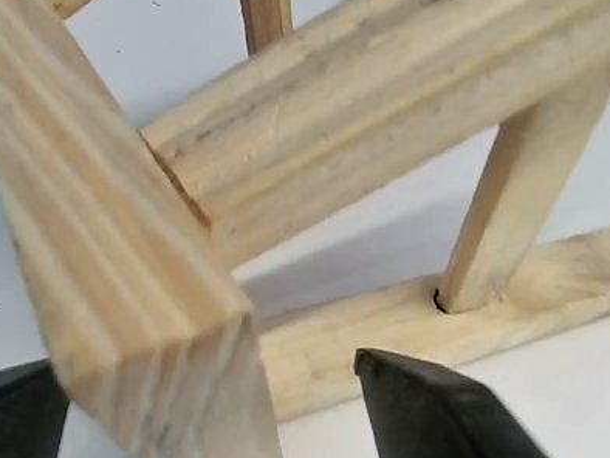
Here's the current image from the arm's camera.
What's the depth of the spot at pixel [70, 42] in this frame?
11.6 cm or so.
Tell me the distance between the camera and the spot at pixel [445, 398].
Roughly 7.2 cm from the viewpoint.
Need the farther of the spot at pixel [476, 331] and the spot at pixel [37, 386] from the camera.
The spot at pixel [476, 331] is deeper.
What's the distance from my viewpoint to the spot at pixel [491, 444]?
I'd estimate 6.3 cm.
